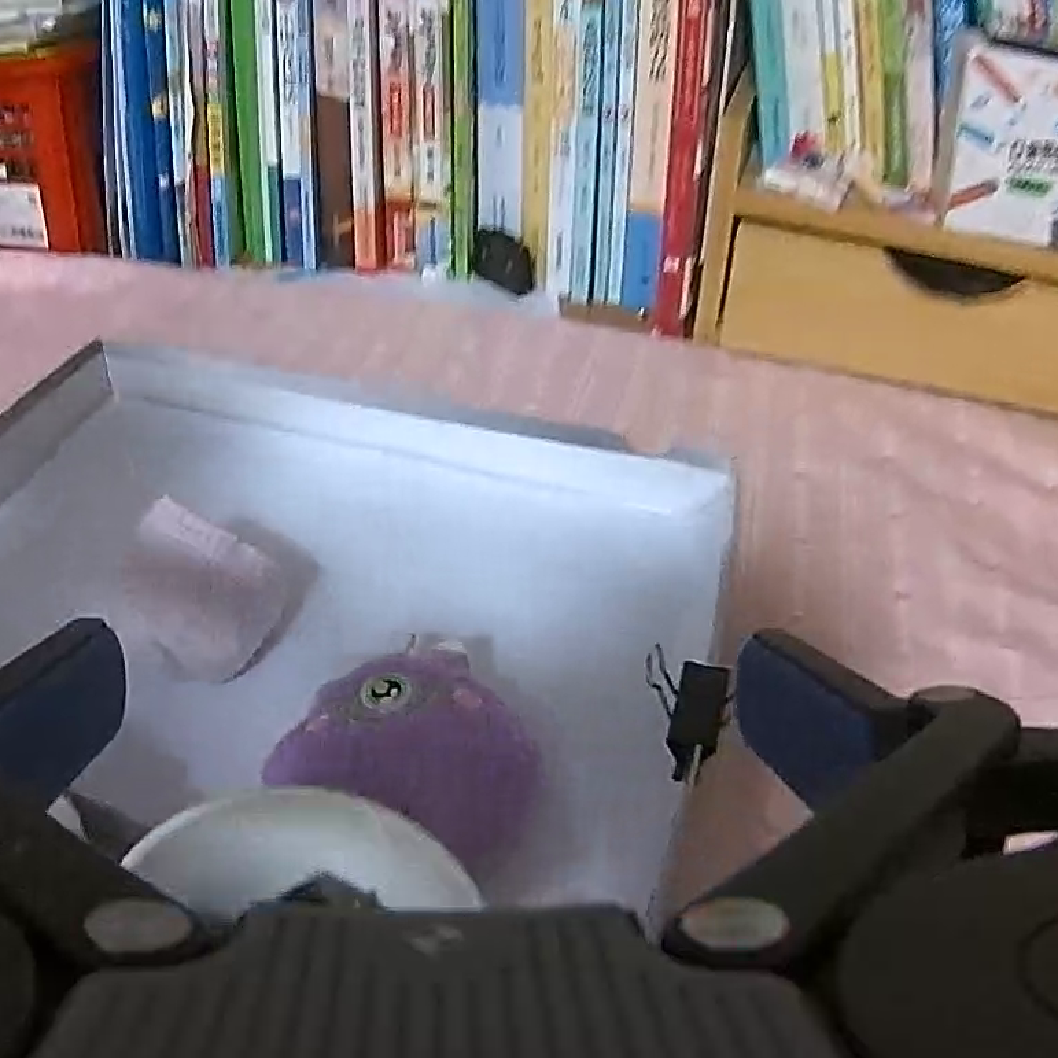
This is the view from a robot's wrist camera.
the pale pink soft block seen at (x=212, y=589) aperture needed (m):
0.059
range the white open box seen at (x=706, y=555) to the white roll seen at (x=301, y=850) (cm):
21.7
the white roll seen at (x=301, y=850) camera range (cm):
19.5
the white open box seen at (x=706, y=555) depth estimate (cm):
36.8
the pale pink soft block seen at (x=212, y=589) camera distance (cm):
31.7
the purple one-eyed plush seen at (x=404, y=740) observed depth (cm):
27.1
